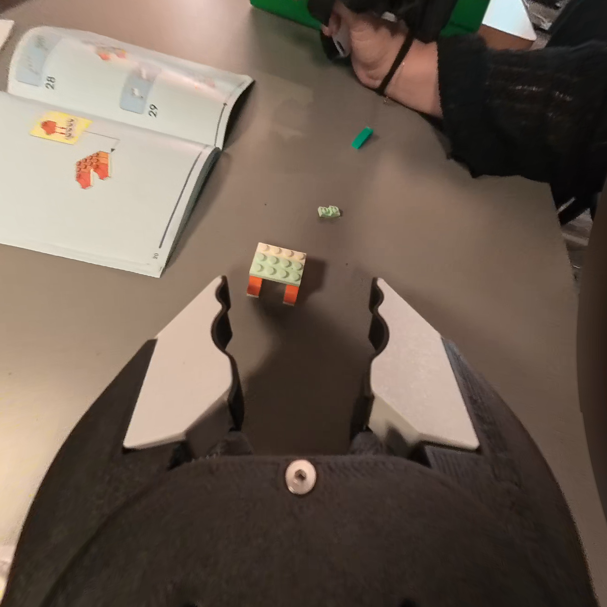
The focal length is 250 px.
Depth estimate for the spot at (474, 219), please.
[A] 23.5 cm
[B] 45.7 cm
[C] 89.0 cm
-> A
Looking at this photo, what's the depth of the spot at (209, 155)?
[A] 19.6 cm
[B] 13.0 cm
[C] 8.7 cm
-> A
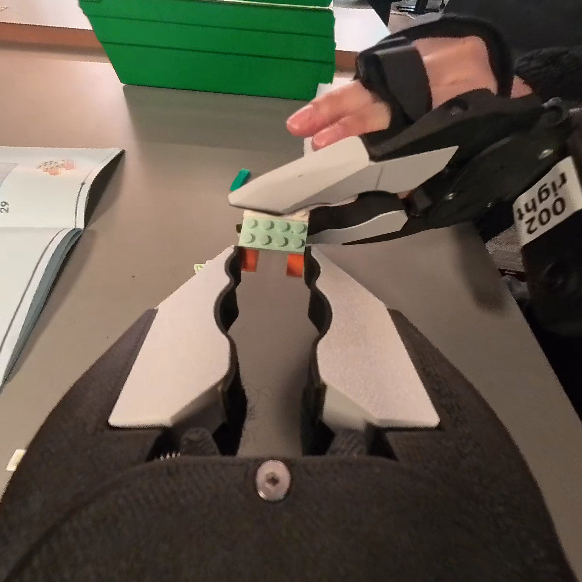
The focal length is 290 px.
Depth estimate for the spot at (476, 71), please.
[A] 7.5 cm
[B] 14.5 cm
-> B
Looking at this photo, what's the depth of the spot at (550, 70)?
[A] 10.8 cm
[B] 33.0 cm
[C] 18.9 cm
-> C
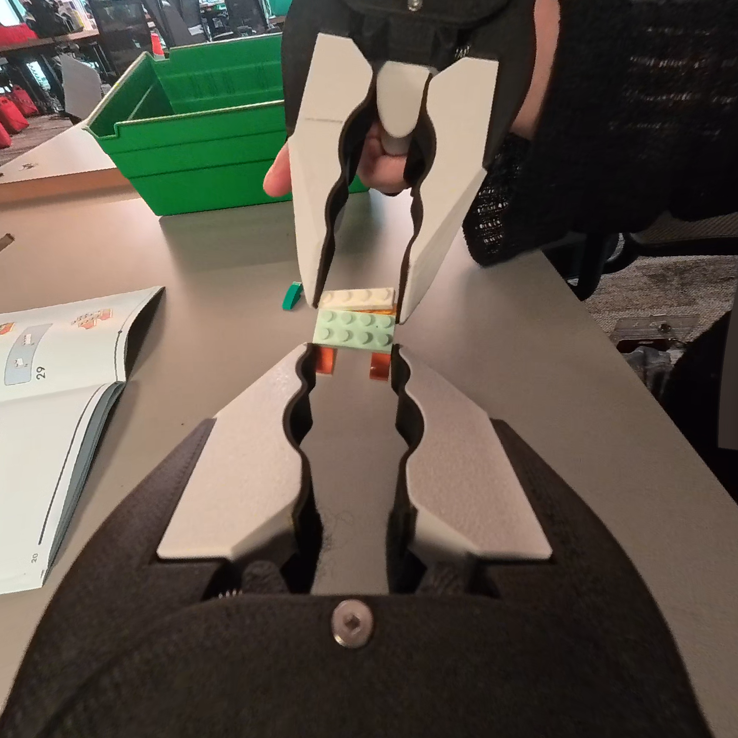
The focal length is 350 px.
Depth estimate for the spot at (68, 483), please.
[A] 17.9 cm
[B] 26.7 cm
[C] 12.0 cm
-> A
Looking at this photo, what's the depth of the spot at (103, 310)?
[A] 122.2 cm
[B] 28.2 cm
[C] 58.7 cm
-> B
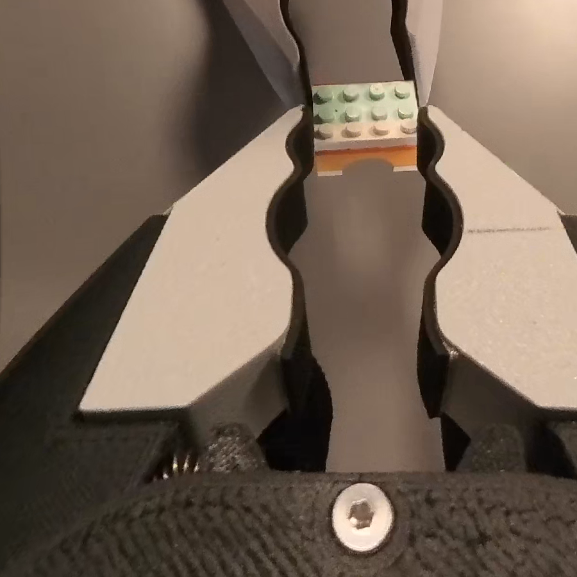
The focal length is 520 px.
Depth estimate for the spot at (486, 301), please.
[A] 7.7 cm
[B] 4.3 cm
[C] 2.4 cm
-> A
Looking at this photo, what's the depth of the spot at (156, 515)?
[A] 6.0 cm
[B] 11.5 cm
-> A
